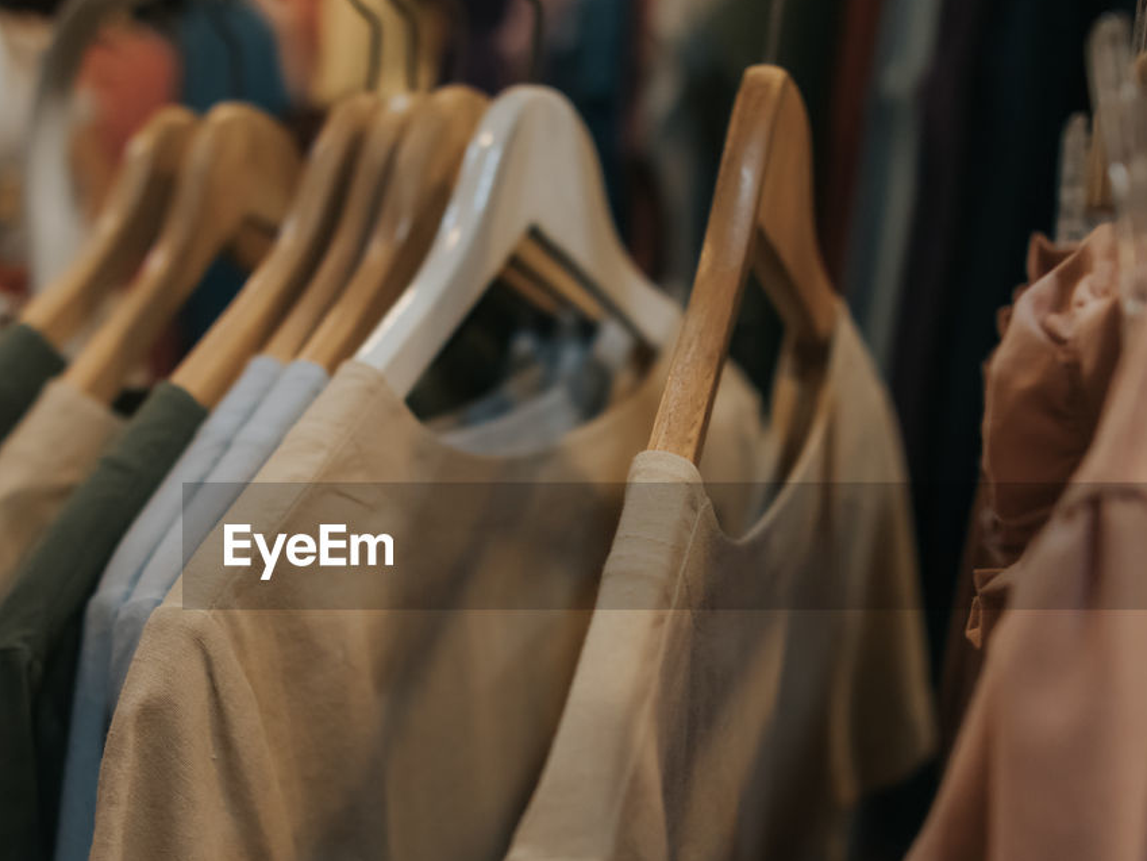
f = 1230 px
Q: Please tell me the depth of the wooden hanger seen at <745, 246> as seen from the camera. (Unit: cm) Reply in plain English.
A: The wooden hanger seen at <745, 246> lies at roughly 47.9 centimeters from the camera.
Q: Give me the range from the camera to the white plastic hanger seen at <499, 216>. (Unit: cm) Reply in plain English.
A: From the viewpoint of this photo, the white plastic hanger seen at <499, 216> is 54.3 centimeters away.
